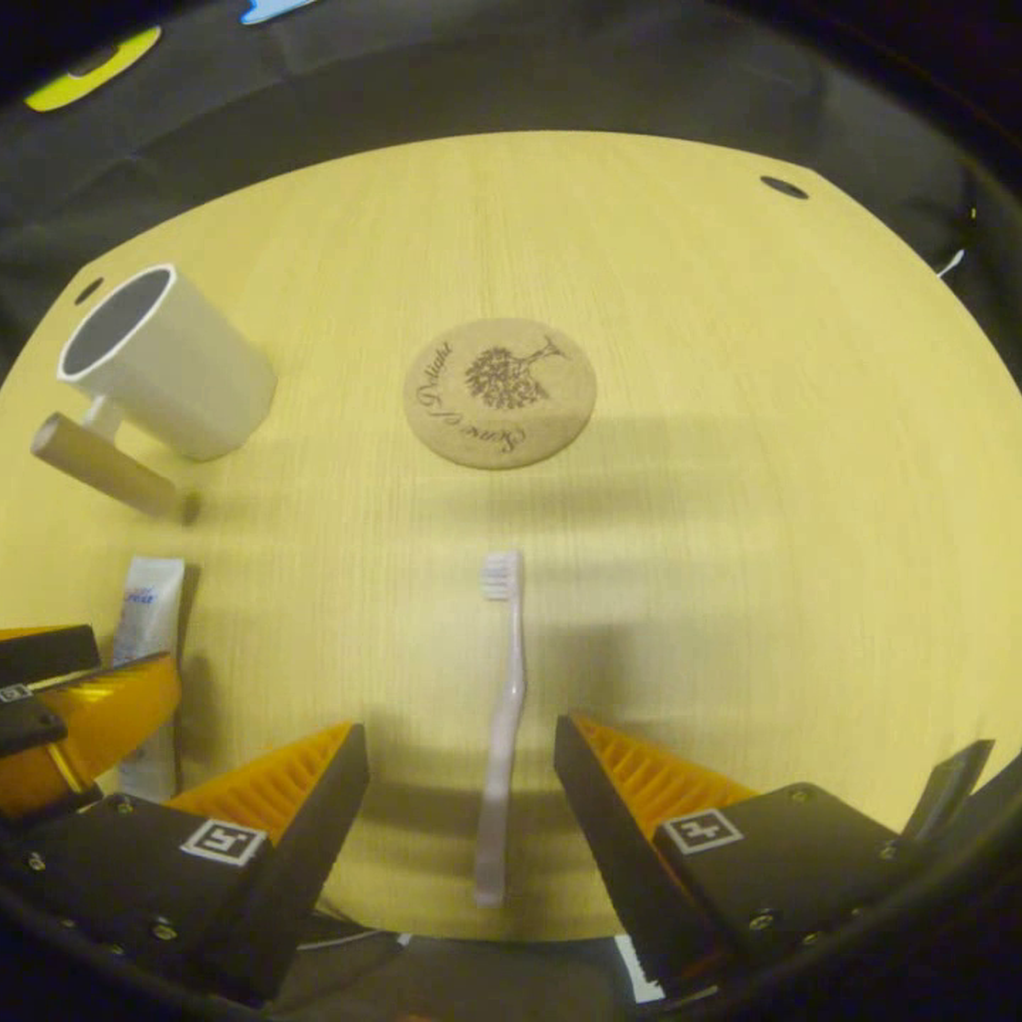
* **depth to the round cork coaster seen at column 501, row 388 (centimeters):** 19.4
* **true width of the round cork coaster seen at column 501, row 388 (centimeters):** 8.5
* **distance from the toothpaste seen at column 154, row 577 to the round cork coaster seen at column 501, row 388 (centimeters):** 18.5
